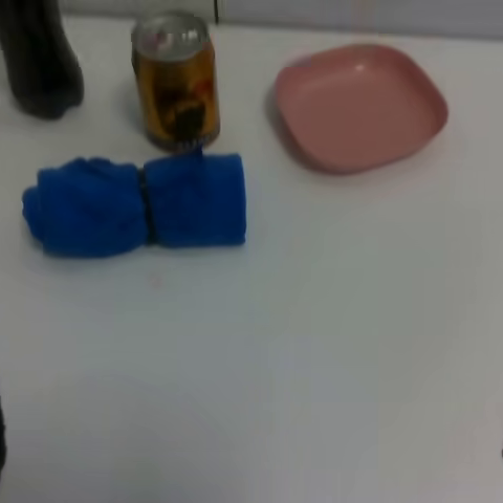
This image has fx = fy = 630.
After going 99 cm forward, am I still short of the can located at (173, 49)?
no

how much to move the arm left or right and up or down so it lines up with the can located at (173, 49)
The planar move that aligns the end effector with the can located at (173, 49) is 5.5 cm to the left and 3.5 cm up.

